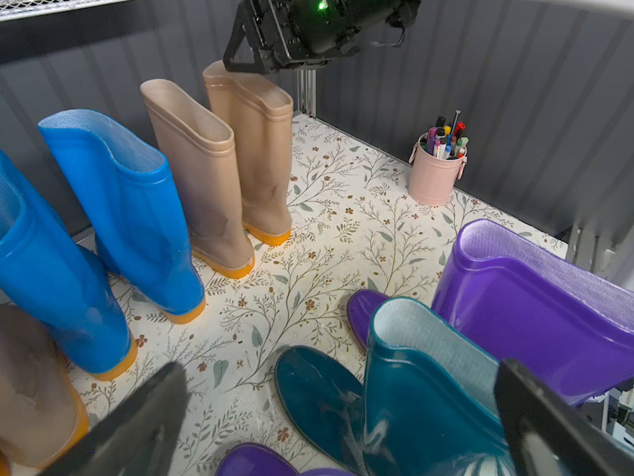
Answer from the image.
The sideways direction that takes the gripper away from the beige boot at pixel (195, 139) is right.
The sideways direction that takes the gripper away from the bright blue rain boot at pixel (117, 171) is right.
